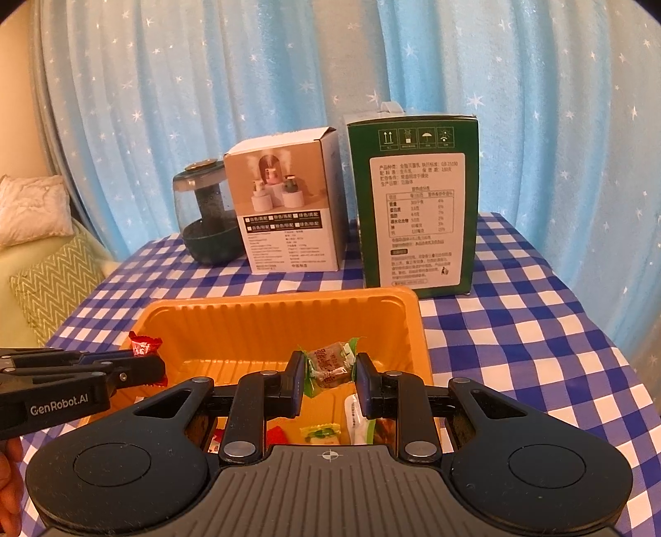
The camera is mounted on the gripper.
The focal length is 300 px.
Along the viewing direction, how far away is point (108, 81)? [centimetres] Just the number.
68.9
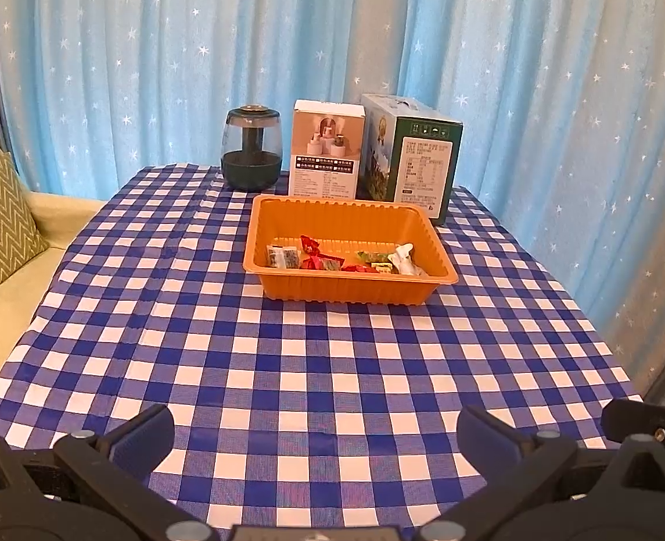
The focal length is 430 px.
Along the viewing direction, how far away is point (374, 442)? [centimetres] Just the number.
36.5
